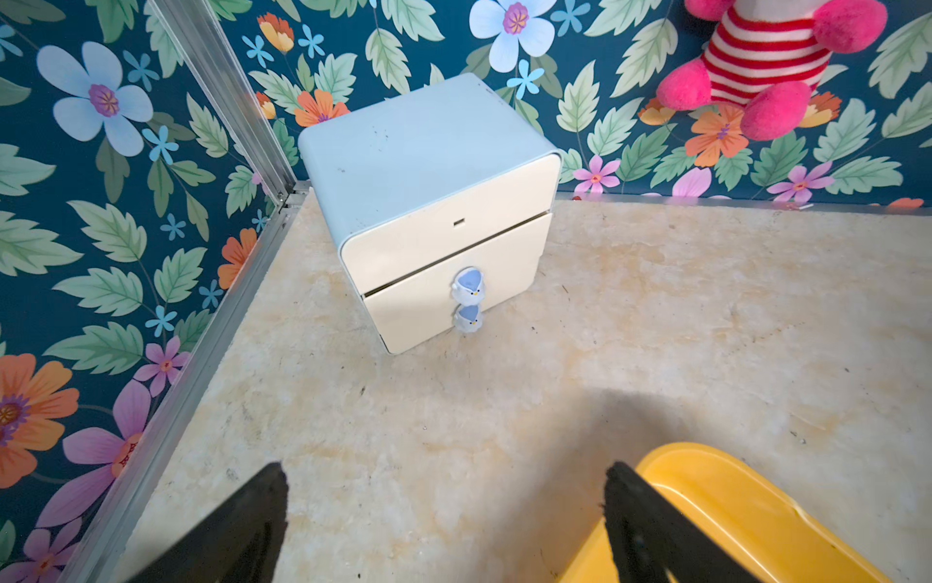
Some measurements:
In image space from the wrist cam, does the gripper go up or down toward the shallow yellow plastic storage box at pixel (745, 515)?
(A) down
(B) up
A

Along the gripper's pointing direction, how far is the fingertip plane from the shallow yellow plastic storage box at pixel (745, 515)?
(A) 6 in
(B) 3 in
B

Right or left: which way to slide the gripper toward the shallow yellow plastic storage box at pixel (745, 515)?
(A) left
(B) right
B

